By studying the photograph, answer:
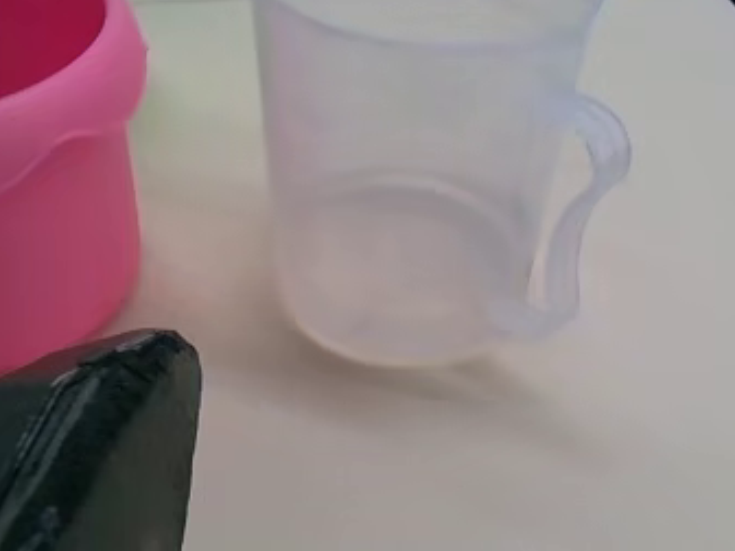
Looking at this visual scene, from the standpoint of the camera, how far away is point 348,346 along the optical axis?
235 mm

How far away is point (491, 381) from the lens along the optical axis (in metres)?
0.24

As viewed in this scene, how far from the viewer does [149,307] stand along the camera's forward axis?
25.4 cm

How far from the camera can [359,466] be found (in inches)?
8.53

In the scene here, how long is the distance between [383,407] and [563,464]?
0.165 feet

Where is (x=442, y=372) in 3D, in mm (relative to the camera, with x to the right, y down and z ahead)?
(21, 27, 240)

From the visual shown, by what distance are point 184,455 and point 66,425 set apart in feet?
0.08

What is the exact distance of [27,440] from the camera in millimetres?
66

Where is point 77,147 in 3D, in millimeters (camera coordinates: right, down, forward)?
(-67, -29, 207)

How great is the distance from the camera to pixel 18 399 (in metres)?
0.07

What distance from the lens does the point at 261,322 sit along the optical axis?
0.826ft

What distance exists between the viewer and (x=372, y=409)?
23.0cm

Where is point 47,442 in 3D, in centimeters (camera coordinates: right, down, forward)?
(-2.4, 1.3, 6.6)

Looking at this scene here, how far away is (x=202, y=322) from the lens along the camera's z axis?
25.1 cm
